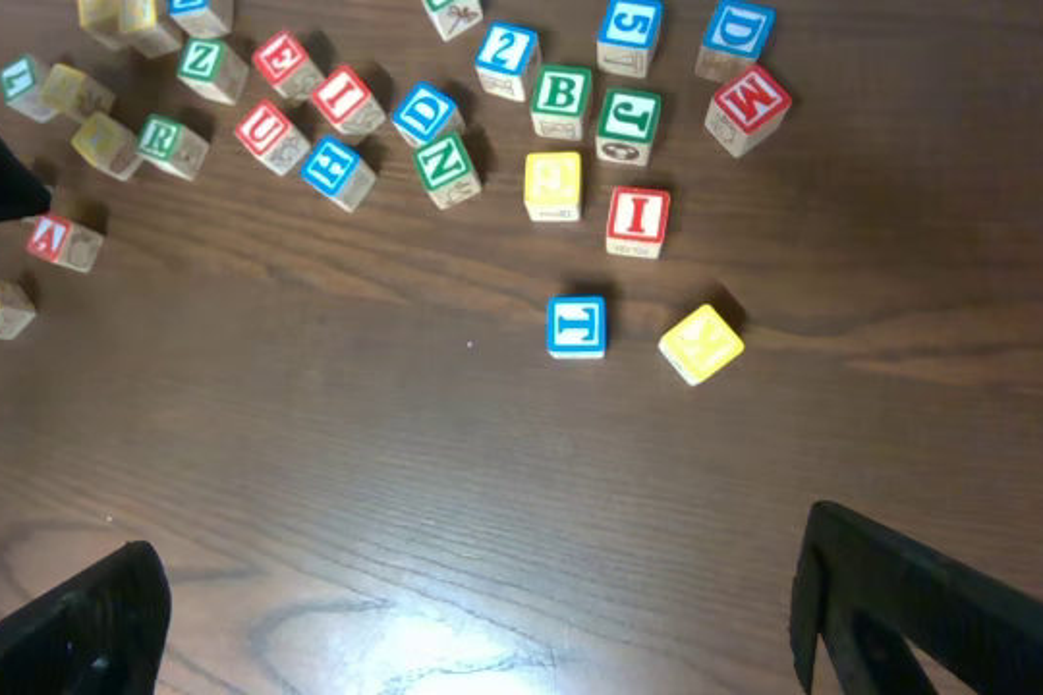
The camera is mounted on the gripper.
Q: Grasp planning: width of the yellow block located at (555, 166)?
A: 3.0 cm wide.
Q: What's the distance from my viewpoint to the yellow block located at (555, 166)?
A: The depth is 34.9 cm.
